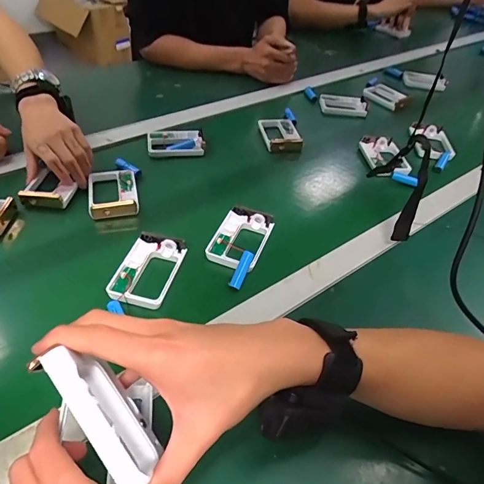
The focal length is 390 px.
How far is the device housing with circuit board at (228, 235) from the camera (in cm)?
52.3
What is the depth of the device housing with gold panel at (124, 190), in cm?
57.9
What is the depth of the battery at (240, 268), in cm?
47.8
